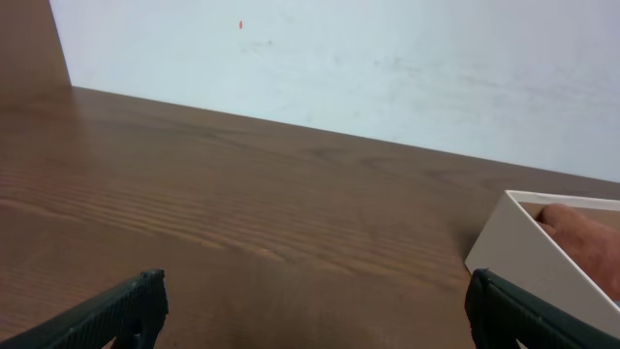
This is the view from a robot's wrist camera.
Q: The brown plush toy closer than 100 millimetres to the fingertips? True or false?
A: False.
